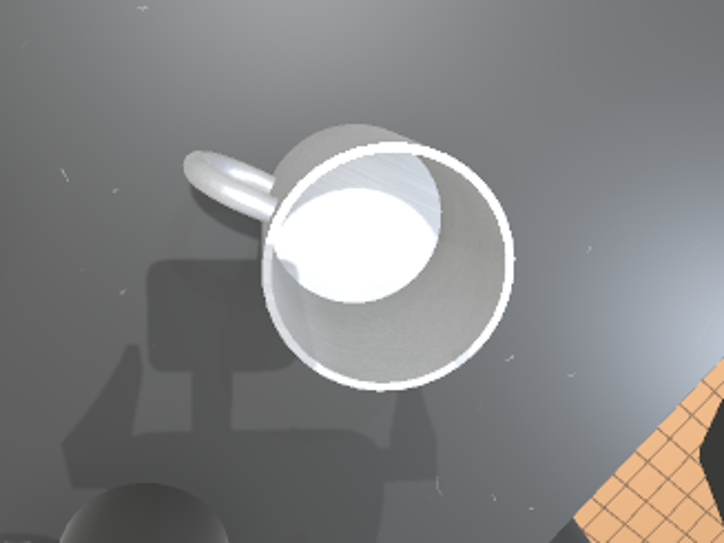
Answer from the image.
- Judging by depth only, is the spot at (370, 448) nearer to the viewer than the spot at (246, 25)? Yes or no?
- No.
- How far back from the lens is the mug @ (373, 253)?
- 373 mm from the camera.
- Let me know the depth of the spot at (156, 439).
- Looks like 387 mm.
- Are the camera and the spot at (107, 329) separated by more than 700 mm? Yes or no?
- No.
